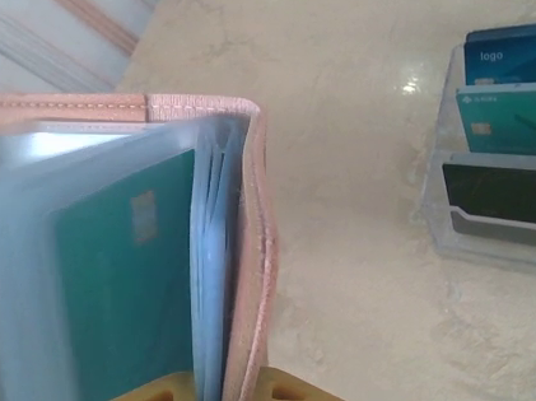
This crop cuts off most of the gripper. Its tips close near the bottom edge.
Looking down from my wrist, is the teal credit card near x=130, y=281 off to my left? Reply YES or NO. Answer: YES.
Along the hand's up/down axis, how far is the teal credit card near x=130, y=281 from the gripper's pointing line? [mm] Roughly is fine. Answer: Up by 14mm.
how far do the fingers have to go forward to get to the teal credit card near x=130, y=281
[mm] Roughly is fine. Answer: Around 16mm.
